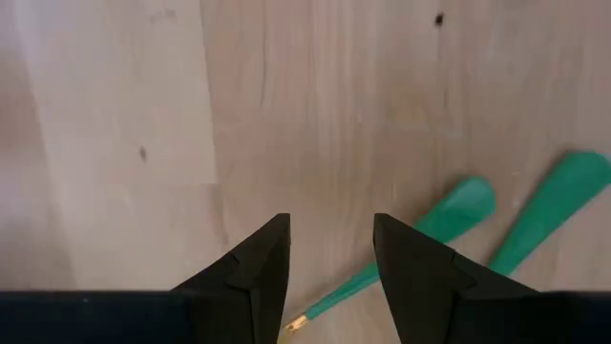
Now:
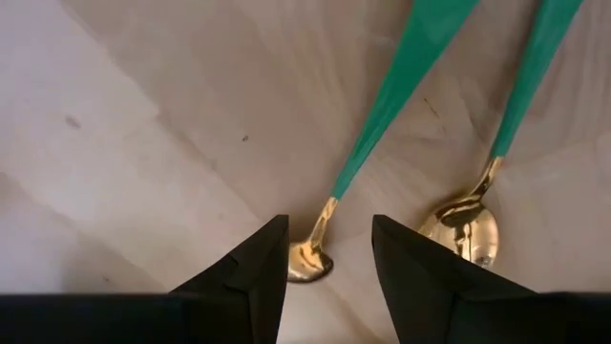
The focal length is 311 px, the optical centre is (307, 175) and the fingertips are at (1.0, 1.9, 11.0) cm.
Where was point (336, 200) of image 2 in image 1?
[307, 319]
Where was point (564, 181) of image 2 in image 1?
out of view
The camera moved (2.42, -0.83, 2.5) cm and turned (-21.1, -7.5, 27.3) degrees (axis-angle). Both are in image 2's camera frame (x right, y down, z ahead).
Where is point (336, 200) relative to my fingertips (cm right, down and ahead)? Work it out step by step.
Match in image 1: (307, 319)
Lens distortion: small
Corrected for the turn = (307, 319) rotated by (21.1, 7.5, -27.3) degrees = (381, 177)
Shift in x = 381 - 336 = 45 px
Pixels from centre = 381 - 307 = 74 px
Depth = (focal length × move right - pixels from centre × move ahead) / shift = (311 × 2.42 - 74 × 2.5) / 45 = (752.62 - 185) / 45 = 567.62 / 45 = 12.6 cm
Right of the camera = (x - centre x) × depth / focal length = (336 - 307) × 12.6 / 311 = 1.2 cm
Down from the camera = (y - centre y) × depth / focal length = (200 - 175) × 12.6 / 311 = 1.0 cm
From the fingertips = (right, down, depth) - fingertips = (1.2, 1.0, 12.6) - (1.0, 1.9, 11.0) = (0.2, -0.9, 1.6) cm
Would the fingertips close on that exact spot? no
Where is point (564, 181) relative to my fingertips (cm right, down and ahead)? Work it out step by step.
Match in image 1: out of view, so can't triangulate
Depth by eye ≈ 11.2 cm
Right of the camera = (x - centre x) × depth / focal length = (564 - 307) × 11.2 / 311 = 9.3 cm
Down from the camera = (y - centre y) × depth / focal length = (181 - 175) × 11.2 / 311 = 0.2 cm
From the fingertips = (right, down, depth) - fingertips = (9.3, 0.2, 11.2) - (1.0, 1.9, 11.0) = (8.3, -1.7, 0.2) cm
Would the fingertips close on that exact spot? no
